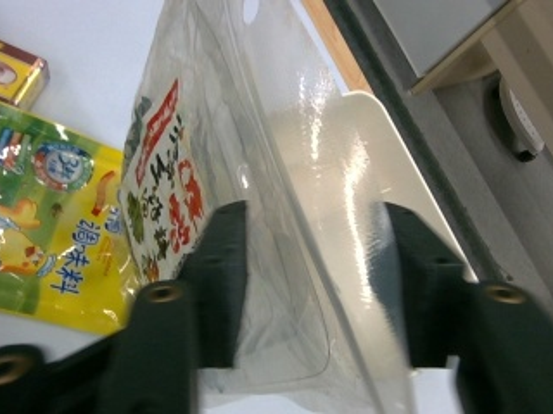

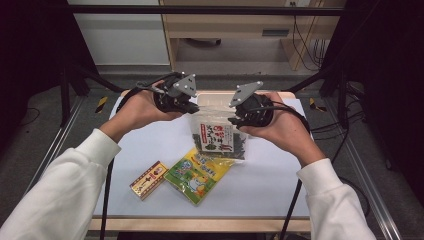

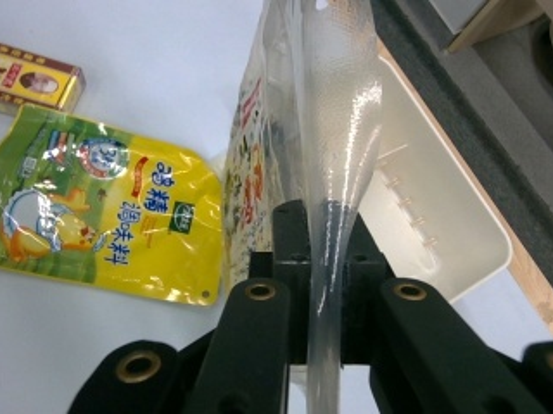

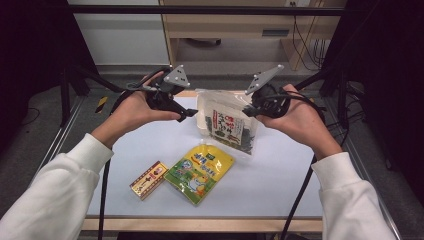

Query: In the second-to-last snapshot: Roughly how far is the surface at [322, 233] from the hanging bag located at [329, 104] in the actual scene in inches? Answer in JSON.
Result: {"answer_in": 1.3}
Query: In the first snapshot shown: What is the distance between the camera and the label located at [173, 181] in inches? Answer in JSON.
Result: {"answer_in": 6.7}
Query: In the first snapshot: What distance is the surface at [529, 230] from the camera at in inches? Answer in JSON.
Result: {"answer_in": 60.5}
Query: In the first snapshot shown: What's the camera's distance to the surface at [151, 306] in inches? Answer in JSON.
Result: {"answer_in": 2.5}
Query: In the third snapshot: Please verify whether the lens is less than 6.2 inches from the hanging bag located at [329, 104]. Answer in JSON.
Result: {"answer": true}
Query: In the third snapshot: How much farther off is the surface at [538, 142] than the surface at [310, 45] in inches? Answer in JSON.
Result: {"answer_in": 51.7}
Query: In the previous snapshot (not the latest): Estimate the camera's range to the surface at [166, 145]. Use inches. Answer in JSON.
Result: {"answer_in": 14.3}
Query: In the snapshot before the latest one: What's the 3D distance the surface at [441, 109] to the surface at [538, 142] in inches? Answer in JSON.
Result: {"answer_in": 16.4}
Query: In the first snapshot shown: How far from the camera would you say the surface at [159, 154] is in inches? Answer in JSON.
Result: {"answer_in": 6.9}
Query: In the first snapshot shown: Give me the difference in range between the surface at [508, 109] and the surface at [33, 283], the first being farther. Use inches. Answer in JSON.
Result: {"answer_in": 54.3}
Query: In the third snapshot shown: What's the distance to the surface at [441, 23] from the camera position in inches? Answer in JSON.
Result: {"answer_in": 56.0}
